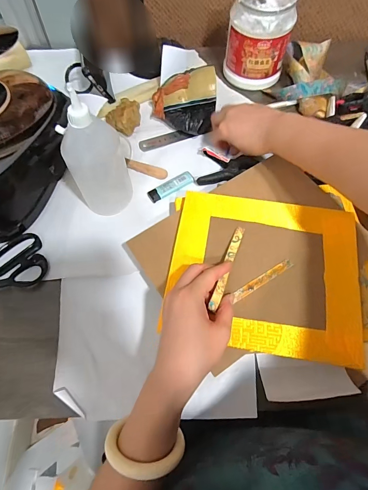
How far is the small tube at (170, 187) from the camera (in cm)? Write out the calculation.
Opposite edges: (148, 198), (192, 175)
Actual size ≈ 8.0 cm
Apparent size = sqrt((192 - 148)^2 + (198 - 175)^2) = 50 px
Focal length ≈ 300 px
Depth = focal length * actual size / apparent size = 300 * 8.0 / 50 = 48.0 cm
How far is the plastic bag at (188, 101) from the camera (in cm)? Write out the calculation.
Opposite edges: (191, 68), (191, 136)
Actual size ≈ 11.7 cm
Apparent size = 136 - 68 = 68 px
Depth = focal length * actual size / apparent size = 300 * 11.7 / 68 = 51.6 cm
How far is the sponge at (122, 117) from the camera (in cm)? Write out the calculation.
Opposite edges: (137, 102), (115, 129)
Actual size ≈ 6.3 cm
Apparent size = sqrt((137 - 115)^2 + (129 - 102)^2) = 35 px
Depth = focal length * actual size / apparent size = 300 * 6.3 / 35 = 54.0 cm
